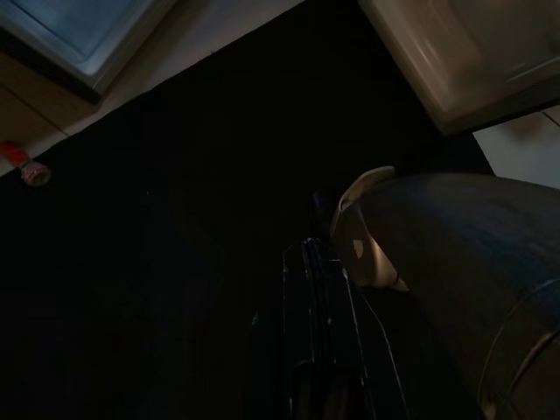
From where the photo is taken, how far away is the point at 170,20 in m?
0.609

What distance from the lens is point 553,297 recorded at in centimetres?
10.2

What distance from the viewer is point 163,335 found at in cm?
61.1

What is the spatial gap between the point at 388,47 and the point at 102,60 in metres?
0.478

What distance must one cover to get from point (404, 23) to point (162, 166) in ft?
1.574

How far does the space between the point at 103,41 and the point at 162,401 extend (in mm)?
602

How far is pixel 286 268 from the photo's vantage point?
93 mm

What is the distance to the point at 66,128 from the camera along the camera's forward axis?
60.1cm

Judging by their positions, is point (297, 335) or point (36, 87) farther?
point (36, 87)

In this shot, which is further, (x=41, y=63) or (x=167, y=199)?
(x=167, y=199)

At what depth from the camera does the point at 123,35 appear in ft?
1.759

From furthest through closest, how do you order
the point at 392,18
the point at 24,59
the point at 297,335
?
the point at 392,18
the point at 24,59
the point at 297,335

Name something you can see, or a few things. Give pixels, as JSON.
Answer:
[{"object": "dark mat", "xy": [175, 219]}]

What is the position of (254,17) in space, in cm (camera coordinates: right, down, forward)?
(-4.3, -34.4, 62.3)

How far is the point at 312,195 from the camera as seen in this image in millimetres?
622

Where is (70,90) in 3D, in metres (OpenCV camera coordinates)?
(-0.313, -0.180, 0.523)

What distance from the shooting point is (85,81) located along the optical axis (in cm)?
53.0

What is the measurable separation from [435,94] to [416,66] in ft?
0.194
